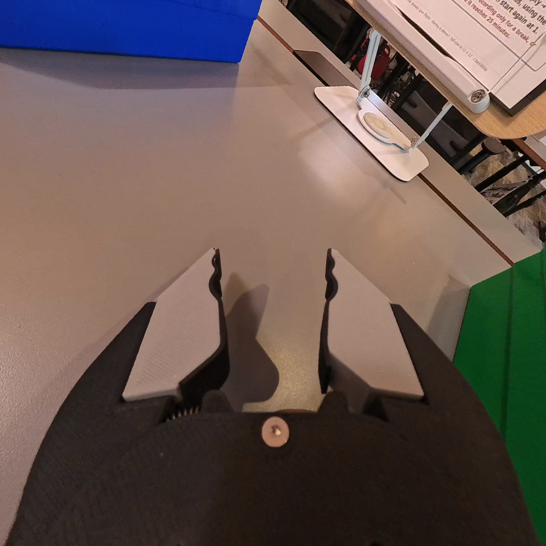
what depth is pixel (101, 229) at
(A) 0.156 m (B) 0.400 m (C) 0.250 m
(A)

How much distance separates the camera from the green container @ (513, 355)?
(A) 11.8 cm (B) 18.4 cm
(B)

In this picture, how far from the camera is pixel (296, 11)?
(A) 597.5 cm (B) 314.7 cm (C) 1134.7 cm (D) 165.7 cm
(D)

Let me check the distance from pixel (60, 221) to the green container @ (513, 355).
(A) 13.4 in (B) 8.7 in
(A)

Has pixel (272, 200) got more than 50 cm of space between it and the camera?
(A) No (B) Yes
(A)

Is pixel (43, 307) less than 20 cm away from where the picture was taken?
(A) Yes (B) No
(A)

